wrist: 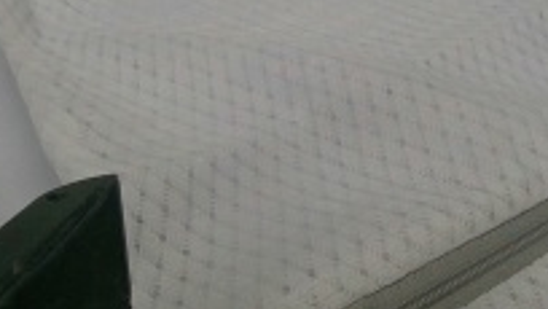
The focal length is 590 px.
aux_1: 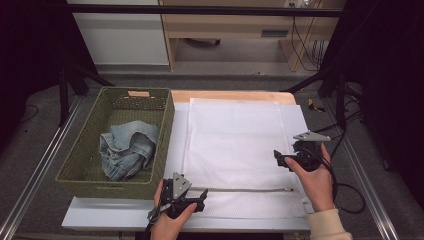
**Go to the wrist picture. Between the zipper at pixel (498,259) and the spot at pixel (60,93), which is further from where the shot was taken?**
the spot at pixel (60,93)

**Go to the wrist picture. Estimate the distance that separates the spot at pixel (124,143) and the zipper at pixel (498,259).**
10.8 cm

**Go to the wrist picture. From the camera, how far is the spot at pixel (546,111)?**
17.3 cm

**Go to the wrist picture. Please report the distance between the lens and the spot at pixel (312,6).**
21.2 cm

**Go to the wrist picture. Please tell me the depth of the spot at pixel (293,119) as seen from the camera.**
17.7 cm

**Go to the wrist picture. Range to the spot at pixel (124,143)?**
17.4 cm

